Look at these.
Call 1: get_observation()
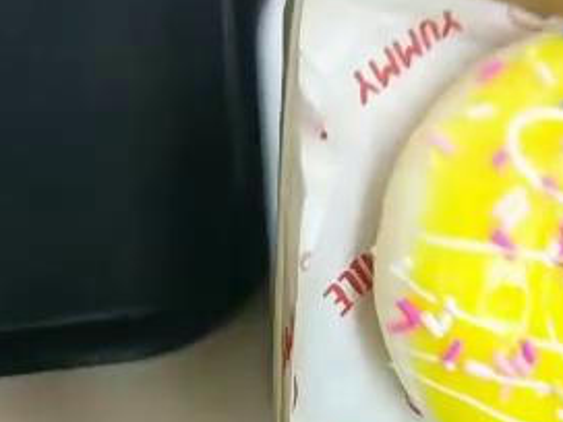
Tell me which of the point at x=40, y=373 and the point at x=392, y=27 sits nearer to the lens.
That would be the point at x=392, y=27.
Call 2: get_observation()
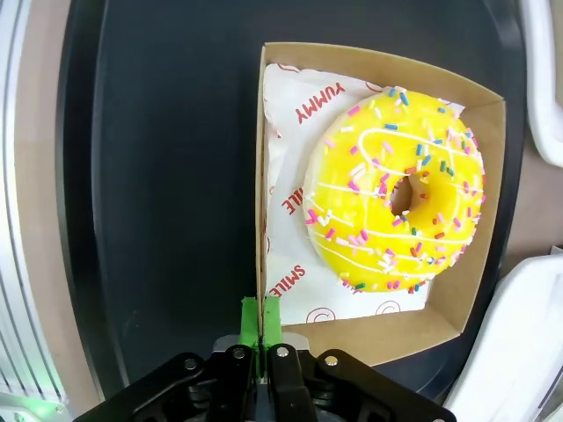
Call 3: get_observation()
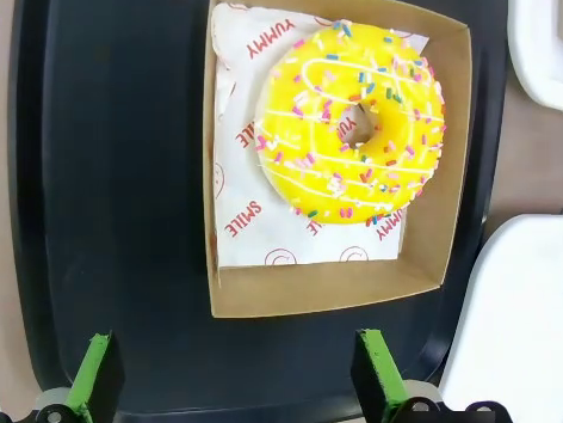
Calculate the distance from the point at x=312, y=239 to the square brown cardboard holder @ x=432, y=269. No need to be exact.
Best guess: 7 cm.
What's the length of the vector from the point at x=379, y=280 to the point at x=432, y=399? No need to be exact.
That's roughly 13 cm.
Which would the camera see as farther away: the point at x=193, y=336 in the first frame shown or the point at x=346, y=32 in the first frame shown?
the point at x=193, y=336 in the first frame shown
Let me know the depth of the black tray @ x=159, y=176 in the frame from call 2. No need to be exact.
It's about 14 cm away.
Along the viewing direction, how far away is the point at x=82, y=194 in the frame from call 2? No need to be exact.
13 cm, roughly.
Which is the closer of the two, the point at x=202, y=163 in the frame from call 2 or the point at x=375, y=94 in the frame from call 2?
The point at x=375, y=94 in the frame from call 2 sits closer.
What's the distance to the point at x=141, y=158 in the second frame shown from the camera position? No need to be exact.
14 cm, roughly.
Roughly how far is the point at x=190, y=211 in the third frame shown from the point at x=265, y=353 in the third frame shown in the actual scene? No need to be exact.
Close to 10 cm.
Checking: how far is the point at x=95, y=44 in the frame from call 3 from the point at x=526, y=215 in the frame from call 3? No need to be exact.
Roughly 28 cm in a straight line.
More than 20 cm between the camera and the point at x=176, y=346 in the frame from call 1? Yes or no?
Yes.
